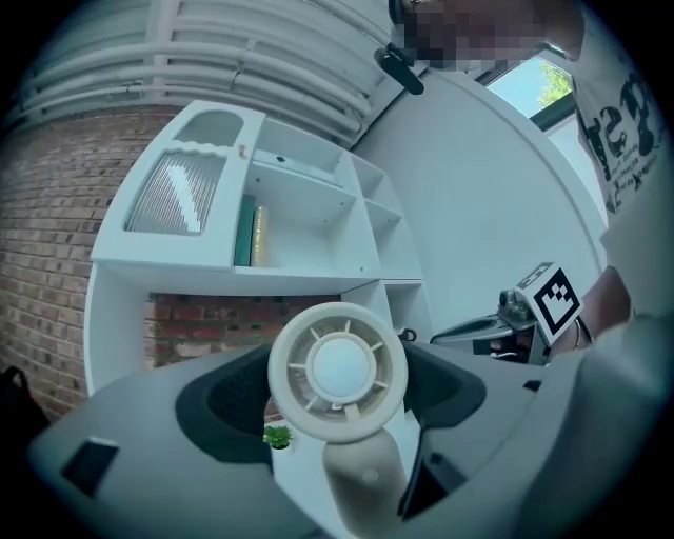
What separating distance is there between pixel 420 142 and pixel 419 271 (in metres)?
0.953

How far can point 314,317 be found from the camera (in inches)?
2.89

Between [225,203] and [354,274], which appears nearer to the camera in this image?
[225,203]

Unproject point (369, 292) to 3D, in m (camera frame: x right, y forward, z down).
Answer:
(0.112, 0.545, 0.086)

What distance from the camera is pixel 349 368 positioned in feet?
0.204

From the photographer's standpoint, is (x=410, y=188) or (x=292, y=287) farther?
(x=410, y=188)

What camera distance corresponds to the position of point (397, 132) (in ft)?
3.472

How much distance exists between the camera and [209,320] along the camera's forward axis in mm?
459

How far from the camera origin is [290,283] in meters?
0.405

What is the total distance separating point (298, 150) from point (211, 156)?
0.456 meters

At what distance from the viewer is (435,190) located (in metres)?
0.806

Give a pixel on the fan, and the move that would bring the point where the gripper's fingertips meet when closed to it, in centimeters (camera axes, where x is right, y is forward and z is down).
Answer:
(337, 372), offset (-0.8, -4.8, -0.8)

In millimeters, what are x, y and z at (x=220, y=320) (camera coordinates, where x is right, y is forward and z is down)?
(-416, 481, 190)

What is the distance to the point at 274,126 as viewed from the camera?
523 millimetres

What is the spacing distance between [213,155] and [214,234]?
0.263 meters

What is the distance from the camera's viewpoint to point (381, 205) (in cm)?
67.2

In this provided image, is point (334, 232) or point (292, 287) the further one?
point (334, 232)

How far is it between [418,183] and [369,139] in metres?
0.907
